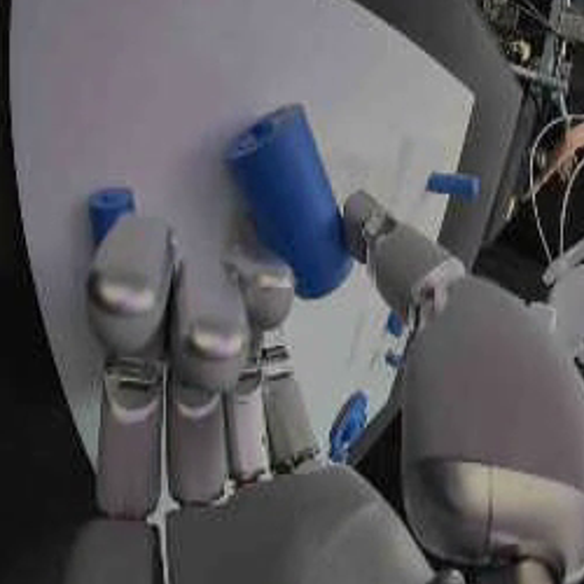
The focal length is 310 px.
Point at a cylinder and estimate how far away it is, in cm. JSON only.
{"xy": [274, 164], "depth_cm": 10.9}
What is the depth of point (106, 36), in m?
0.069
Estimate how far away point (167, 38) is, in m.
0.084
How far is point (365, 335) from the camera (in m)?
0.297
